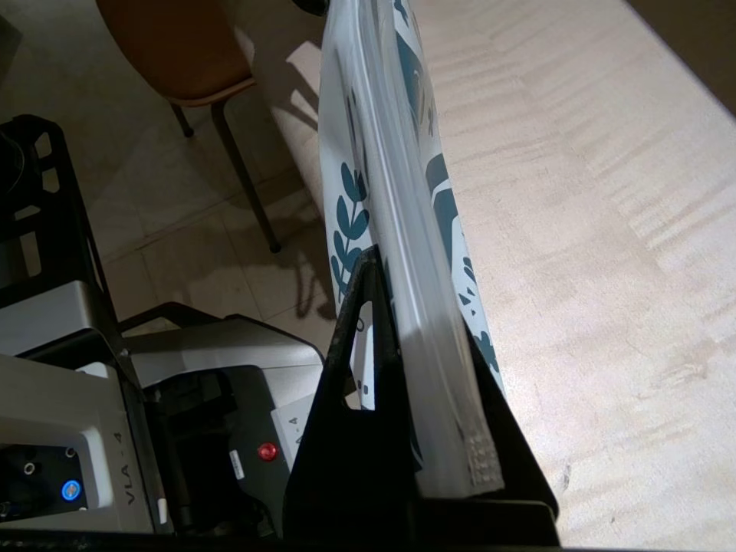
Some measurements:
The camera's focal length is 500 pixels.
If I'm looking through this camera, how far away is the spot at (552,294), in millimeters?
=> 238 millimeters
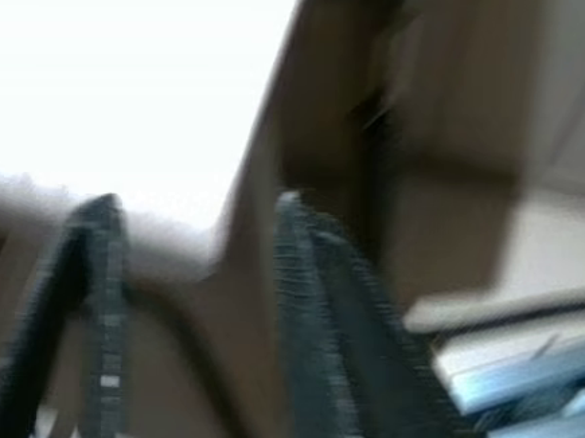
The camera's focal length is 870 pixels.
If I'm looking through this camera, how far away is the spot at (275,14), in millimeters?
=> 322 millimeters
